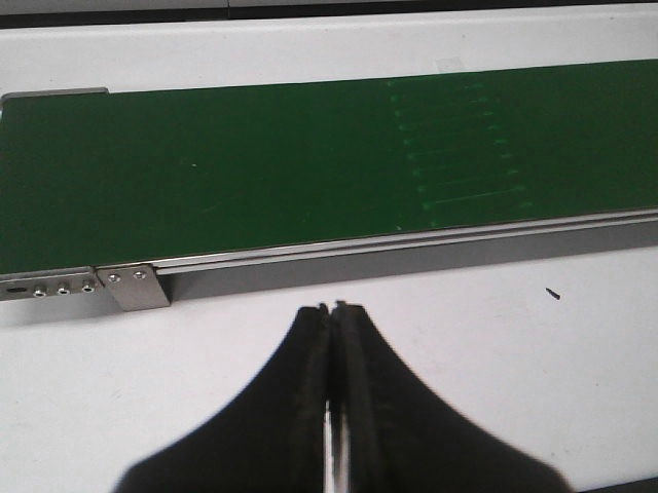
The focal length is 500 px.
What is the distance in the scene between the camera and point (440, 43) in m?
0.546

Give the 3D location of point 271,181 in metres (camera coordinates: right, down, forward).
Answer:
(-0.042, -0.030, 0.361)

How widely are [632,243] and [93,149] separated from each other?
44.1 centimetres

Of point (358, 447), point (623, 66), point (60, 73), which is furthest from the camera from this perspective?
point (60, 73)

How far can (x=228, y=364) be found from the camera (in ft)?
1.187

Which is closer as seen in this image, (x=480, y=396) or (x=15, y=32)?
(x=480, y=396)

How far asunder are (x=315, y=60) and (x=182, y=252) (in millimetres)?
282

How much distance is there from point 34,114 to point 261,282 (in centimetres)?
20.9

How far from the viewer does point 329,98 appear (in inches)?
15.92

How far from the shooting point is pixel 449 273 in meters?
0.411

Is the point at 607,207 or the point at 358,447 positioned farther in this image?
the point at 607,207

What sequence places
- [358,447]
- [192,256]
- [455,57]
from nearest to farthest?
[358,447]
[192,256]
[455,57]

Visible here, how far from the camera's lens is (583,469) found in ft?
1.125

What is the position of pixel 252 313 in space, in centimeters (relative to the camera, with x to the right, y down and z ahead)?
(-5.9, 6.8, 38.2)

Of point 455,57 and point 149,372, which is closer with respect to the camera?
point 149,372

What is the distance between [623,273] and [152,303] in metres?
0.377

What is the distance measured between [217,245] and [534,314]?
25.0cm

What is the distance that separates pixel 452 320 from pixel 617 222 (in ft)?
0.466

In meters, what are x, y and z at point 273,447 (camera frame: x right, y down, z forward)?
(-0.007, 0.027, 0.062)

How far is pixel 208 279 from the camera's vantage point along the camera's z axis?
39.3 cm

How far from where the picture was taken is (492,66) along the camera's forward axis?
1.750ft

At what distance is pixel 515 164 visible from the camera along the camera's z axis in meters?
0.382

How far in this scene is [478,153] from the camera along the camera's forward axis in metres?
0.386
